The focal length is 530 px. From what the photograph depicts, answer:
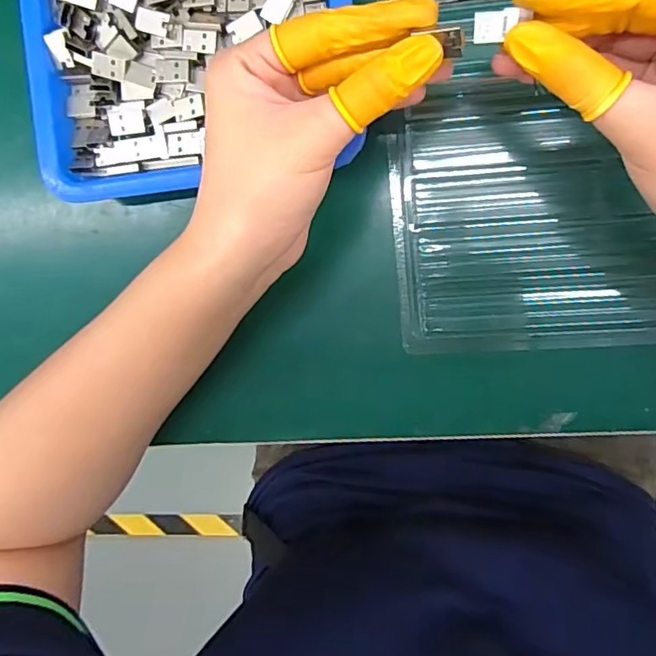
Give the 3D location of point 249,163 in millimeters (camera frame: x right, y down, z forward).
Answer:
(-28, -62, 189)

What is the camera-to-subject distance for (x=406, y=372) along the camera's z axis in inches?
11.26

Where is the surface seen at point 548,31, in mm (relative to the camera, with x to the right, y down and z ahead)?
(75, -101, 156)

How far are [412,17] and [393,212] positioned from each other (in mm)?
112

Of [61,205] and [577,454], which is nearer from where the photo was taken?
[61,205]

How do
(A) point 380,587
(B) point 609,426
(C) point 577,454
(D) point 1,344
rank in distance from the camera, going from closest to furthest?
(B) point 609,426 < (A) point 380,587 < (D) point 1,344 < (C) point 577,454

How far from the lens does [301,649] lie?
0.879 ft

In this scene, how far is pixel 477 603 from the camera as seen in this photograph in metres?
0.285

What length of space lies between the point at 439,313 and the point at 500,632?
0.490 ft

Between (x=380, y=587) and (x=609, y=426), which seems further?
(x=380, y=587)

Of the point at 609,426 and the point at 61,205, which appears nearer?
the point at 609,426

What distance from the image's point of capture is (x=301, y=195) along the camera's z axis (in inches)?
7.67

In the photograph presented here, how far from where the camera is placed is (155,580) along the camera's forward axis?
1.253 m

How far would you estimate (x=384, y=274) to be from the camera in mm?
282

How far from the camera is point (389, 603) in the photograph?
0.288m

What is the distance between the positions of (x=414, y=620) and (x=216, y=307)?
18.0cm

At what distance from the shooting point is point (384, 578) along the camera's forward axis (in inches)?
12.01

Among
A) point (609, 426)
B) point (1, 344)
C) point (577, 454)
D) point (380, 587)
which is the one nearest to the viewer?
point (609, 426)

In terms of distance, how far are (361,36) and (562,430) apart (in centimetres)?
21.7

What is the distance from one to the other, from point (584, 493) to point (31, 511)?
0.369 m

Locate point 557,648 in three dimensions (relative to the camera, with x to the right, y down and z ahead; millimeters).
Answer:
(106, 141, 259)

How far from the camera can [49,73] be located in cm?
27.4

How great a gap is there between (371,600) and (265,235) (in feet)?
0.642
